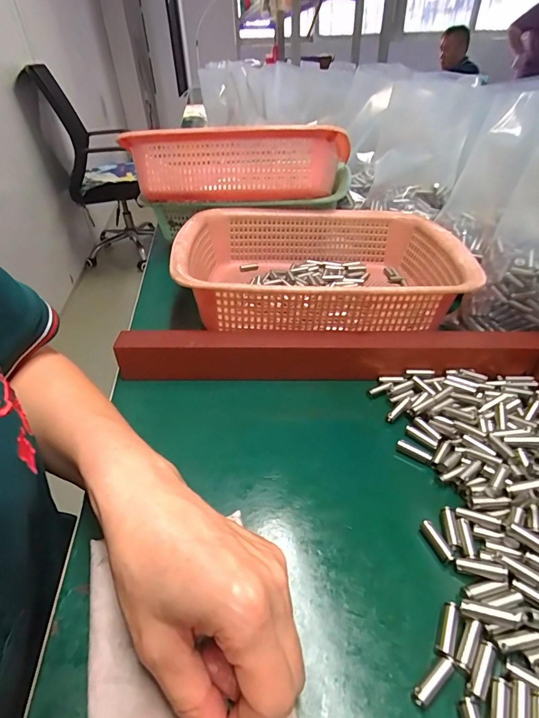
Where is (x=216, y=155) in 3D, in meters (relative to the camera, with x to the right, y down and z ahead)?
(-0.063, -0.242, 0.459)

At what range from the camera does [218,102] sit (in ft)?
2.919

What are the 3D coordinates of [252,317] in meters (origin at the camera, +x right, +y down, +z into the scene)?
(-0.016, -0.039, 0.363)

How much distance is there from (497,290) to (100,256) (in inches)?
107.65

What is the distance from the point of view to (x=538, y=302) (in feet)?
1.119

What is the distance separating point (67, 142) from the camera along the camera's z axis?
2059mm

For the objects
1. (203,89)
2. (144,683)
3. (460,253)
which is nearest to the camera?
(144,683)

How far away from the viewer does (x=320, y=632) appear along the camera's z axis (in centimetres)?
19.8

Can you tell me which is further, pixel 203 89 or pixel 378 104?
pixel 203 89

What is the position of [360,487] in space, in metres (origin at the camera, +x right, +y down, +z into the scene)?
(0.074, 0.105, 0.315)

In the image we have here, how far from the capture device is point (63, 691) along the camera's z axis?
0.179 metres

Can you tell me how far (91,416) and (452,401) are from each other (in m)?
0.269

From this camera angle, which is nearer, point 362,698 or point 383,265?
point 362,698

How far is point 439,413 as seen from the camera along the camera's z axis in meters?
0.309

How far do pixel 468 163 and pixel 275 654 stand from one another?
535mm

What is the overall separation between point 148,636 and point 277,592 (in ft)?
0.178

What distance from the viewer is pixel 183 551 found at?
161mm

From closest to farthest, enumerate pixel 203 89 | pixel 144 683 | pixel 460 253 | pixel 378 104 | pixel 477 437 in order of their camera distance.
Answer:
pixel 144 683 < pixel 477 437 < pixel 460 253 < pixel 378 104 < pixel 203 89

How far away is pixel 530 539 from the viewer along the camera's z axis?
0.214 meters

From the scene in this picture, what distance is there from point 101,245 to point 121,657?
277.6 cm

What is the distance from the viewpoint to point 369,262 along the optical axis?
527mm

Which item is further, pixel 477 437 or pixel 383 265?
pixel 383 265

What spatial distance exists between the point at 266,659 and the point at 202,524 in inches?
2.23
